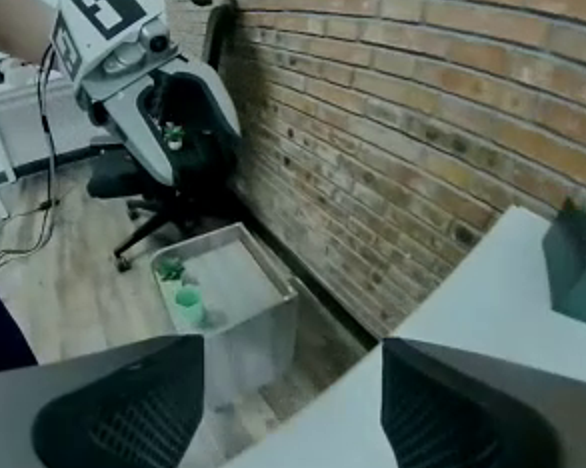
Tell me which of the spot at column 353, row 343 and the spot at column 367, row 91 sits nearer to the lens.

The spot at column 367, row 91

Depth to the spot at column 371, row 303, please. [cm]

98.2 cm

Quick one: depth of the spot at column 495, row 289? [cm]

32.4 cm

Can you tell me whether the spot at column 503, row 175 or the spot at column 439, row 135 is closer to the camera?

The spot at column 503, row 175

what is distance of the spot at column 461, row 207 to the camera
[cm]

59.5 cm

